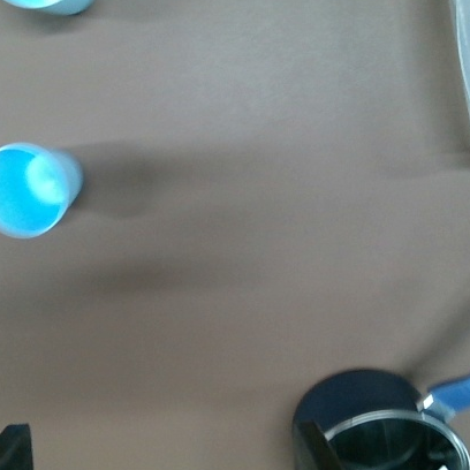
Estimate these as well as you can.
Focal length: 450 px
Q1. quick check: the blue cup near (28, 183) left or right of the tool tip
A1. left

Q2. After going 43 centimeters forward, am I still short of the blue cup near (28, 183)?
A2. Nope

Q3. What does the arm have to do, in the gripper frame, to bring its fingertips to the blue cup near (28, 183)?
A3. 15.3 centimeters left, 10.8 centimeters up and 29.8 centimeters forward

